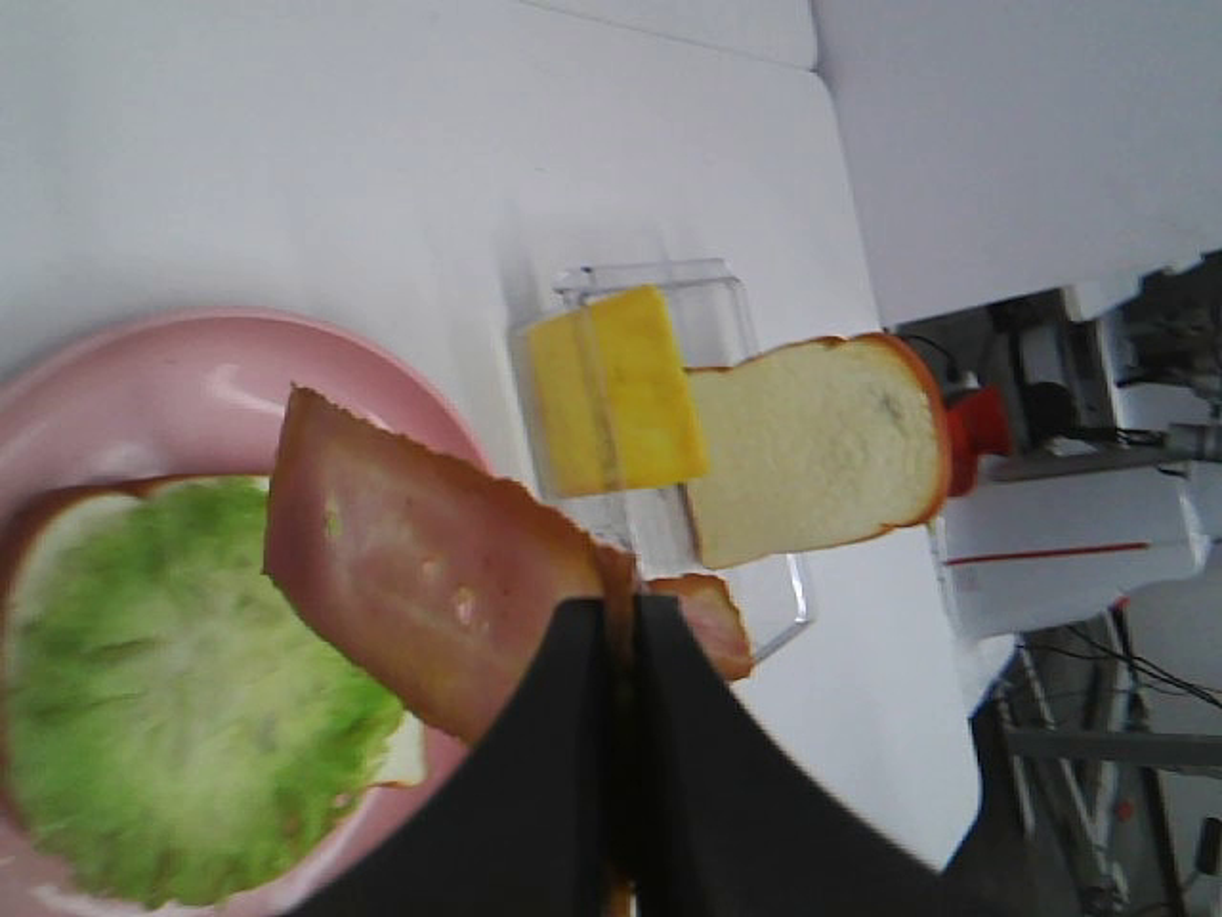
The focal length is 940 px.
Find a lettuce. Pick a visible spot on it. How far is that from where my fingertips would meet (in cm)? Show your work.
Where the fingertips would meet: at (606, 664), depth ≈ 12.1 cm
Lettuce: at (174, 707), depth ≈ 26.2 cm
Forward = object depth − fingertip depth = 26.2 − 12.1 = 14.1 cm
Right of the fingertips ≈ -11.9 cm
Down from the fingertips ≈ 4.8 cm
Distance = √(forward² + right² + down²) = √(14.1² + (-11.9)² + 4.8²) = 19.1 cm
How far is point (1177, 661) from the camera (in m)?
3.289
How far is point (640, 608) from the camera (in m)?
0.112
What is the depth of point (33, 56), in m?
0.291
